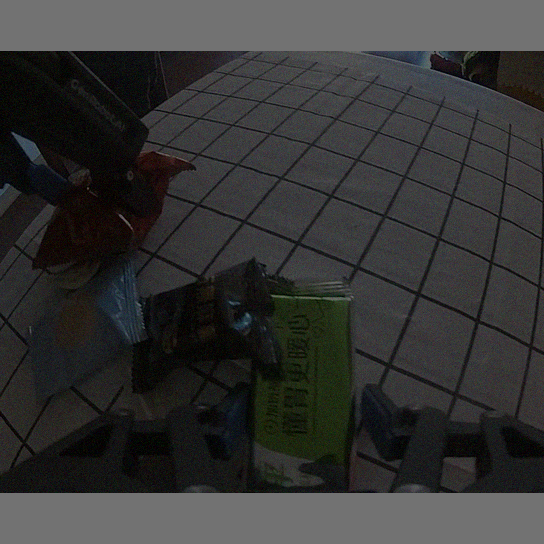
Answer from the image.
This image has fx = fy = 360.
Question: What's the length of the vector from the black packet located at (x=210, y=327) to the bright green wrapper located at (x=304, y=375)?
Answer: 44 mm

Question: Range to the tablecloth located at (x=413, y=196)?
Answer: 238 mm

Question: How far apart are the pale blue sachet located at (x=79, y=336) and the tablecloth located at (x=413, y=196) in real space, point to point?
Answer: 230 mm

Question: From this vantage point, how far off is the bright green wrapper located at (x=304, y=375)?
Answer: 135 mm

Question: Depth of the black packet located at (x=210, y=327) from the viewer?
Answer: 149 mm

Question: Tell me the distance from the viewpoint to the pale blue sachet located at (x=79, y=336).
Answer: 170 mm

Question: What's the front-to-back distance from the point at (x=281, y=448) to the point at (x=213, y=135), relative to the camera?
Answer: 175 mm

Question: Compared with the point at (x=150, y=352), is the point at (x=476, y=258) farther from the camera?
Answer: Yes

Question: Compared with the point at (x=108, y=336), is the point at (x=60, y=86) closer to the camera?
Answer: Yes

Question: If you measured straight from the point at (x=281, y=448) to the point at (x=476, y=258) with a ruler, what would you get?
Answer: 170 mm

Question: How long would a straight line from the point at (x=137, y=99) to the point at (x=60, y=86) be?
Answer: 949 mm

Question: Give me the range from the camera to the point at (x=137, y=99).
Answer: 892 mm

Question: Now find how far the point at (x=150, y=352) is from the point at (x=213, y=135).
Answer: 205 mm

